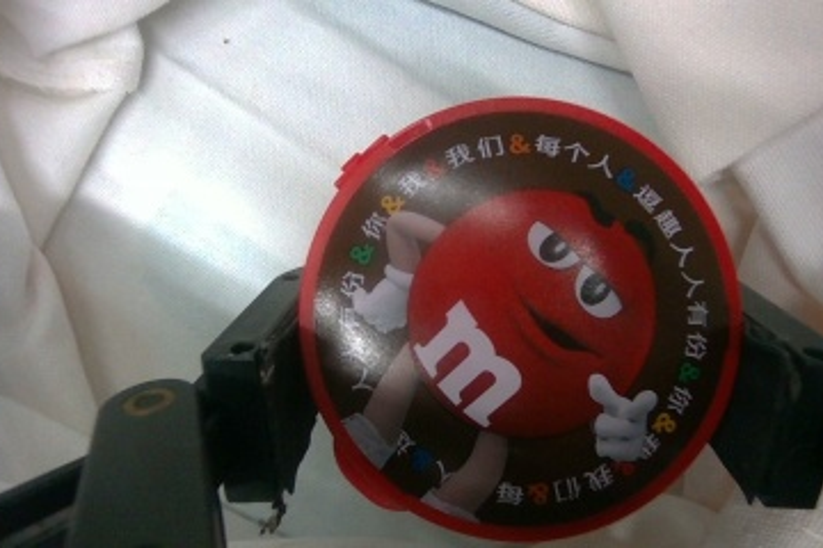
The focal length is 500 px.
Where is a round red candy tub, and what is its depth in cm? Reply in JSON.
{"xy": [520, 313], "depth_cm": 7.7}
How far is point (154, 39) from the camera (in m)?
0.15
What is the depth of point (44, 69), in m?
0.13
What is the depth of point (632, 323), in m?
0.08
